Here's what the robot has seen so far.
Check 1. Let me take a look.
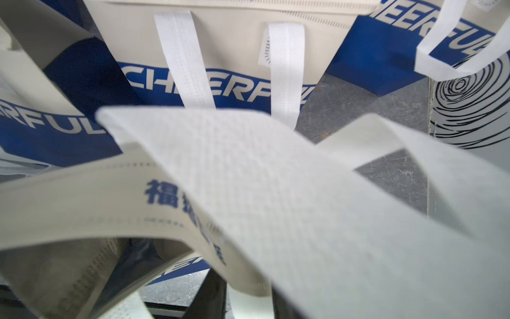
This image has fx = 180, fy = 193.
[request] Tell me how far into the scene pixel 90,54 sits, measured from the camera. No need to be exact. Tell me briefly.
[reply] Looking through the camera, pixel 90,54 is about 0.17 m away.
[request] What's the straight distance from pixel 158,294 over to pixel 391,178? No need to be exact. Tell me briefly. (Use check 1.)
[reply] The estimated distance from pixel 391,178 to pixel 158,294 is 0.51 m.
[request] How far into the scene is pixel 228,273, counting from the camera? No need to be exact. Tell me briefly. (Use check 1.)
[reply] The camera is separated from pixel 228,273 by 0.08 m.
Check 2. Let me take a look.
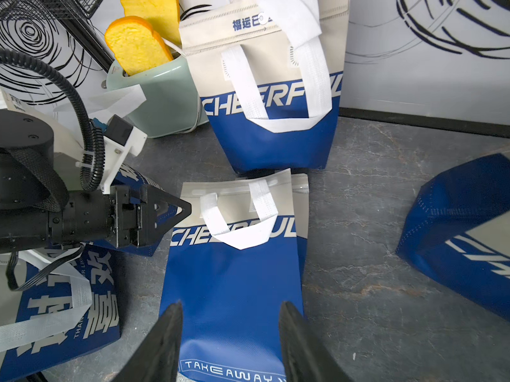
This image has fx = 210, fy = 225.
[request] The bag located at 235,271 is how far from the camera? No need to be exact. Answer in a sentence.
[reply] The range from the camera to the bag located at 235,271 is 0.27 m.
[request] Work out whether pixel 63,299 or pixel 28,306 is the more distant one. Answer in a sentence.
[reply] Given pixel 63,299 and pixel 28,306, the farther one from the lens is pixel 63,299.
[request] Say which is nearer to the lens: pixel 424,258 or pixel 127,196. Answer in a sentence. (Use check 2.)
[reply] Of pixel 127,196 and pixel 424,258, the one nearer the lens is pixel 127,196.
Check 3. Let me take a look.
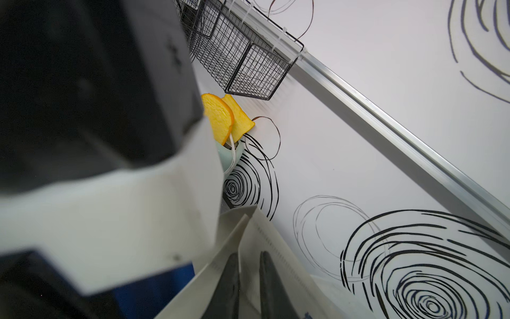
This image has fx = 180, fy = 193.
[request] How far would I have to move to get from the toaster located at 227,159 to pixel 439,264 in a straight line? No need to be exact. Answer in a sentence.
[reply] A straight line from the toaster located at 227,159 to pixel 439,264 would be 0.46 m long.
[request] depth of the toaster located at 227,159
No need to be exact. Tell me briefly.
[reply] The toaster located at 227,159 sits 0.44 m from the camera.
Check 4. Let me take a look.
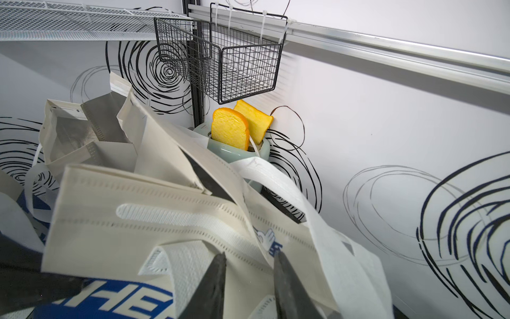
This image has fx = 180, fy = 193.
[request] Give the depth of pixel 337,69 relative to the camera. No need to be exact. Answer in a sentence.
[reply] The distance between the camera and pixel 337,69 comes out to 0.34 m.
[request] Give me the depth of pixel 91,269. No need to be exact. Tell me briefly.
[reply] Measured from the camera, pixel 91,269 is 0.10 m away.
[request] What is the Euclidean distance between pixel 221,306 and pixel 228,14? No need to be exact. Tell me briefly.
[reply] Pixel 221,306 and pixel 228,14 sit about 0.52 m from each other.
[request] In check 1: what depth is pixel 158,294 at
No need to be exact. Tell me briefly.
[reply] Pixel 158,294 appears at a camera distance of 0.31 m.
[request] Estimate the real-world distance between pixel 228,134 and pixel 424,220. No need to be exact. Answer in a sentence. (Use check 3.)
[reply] In the real scene, pixel 228,134 and pixel 424,220 are separated by 0.43 m, point to point.
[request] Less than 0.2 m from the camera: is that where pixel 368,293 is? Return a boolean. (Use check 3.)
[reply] false
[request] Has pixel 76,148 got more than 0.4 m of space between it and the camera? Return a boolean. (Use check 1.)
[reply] false
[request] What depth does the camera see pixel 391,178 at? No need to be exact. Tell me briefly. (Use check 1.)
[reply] Along the camera's viewing axis, pixel 391,178 is 0.39 m out.
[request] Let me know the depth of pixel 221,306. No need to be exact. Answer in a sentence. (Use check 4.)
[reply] Seen from the camera, pixel 221,306 lies at a depth of 0.08 m.
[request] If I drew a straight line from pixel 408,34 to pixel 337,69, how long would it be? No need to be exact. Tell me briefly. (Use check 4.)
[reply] The distance separating pixel 408,34 and pixel 337,69 is roughly 0.11 m.
